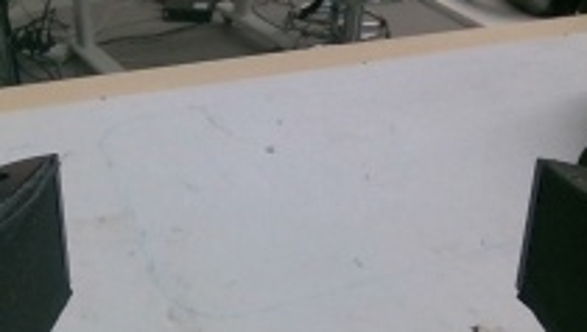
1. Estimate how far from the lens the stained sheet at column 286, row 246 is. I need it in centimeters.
29.4 centimeters.
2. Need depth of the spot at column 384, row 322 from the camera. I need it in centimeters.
26.0 centimeters.
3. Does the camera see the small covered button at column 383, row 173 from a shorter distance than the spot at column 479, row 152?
No small covered button visible.
